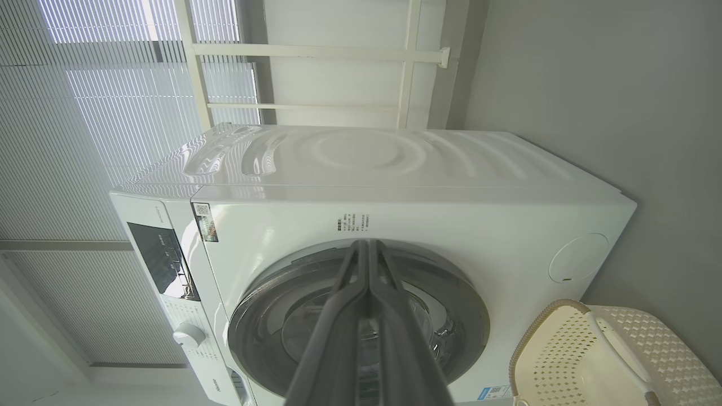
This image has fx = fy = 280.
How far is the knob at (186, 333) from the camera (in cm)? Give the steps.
Physical span ≈ 5.3 cm
Edge pixels: (177, 328), (200, 343)
Apparent span = √((200 − 177)² + (343 − 328)²) = 27 px
Depth = focal length × physical span / apparent span = 280 × 5.3 / 27 = 55.0 cm
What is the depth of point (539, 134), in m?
0.657
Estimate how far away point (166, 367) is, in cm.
184.6
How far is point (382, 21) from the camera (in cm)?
99.7
